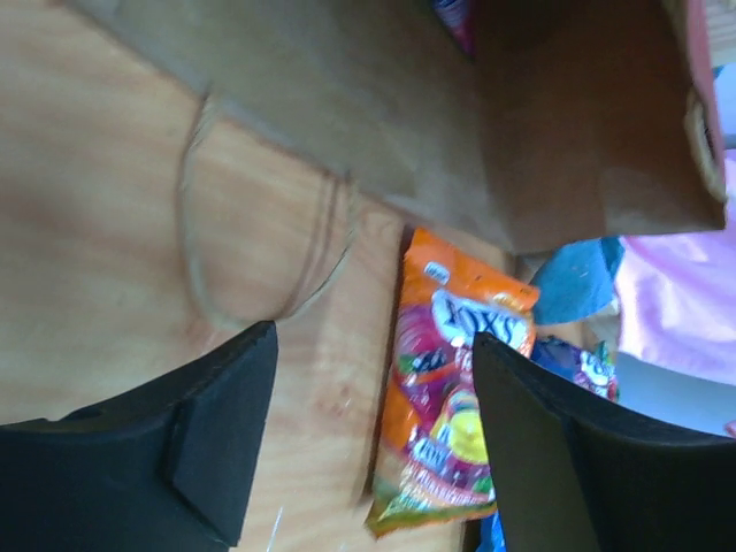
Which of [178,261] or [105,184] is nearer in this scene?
[105,184]

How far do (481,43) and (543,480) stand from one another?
0.319 metres

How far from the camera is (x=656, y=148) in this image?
0.769 ft

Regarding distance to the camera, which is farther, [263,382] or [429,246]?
[429,246]

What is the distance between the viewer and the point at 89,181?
0.141 metres

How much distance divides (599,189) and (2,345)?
0.270m

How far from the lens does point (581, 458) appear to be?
0.069 m

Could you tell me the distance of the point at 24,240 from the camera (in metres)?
0.129

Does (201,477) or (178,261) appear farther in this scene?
(178,261)

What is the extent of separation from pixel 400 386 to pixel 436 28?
0.772 ft

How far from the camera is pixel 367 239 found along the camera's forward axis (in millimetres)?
250

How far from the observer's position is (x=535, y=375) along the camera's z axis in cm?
10.2

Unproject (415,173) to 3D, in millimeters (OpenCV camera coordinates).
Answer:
(24, -64, 267)

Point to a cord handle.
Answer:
[186,193]

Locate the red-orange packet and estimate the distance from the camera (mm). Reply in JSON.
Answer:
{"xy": [454, 391], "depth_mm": 267}

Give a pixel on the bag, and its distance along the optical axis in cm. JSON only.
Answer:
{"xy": [483, 150], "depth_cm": 29.5}

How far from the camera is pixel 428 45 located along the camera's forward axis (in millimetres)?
292

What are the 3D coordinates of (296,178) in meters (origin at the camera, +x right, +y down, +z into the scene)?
(-0.037, -0.047, 0.208)

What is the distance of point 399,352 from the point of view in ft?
0.843

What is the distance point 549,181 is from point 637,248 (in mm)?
381
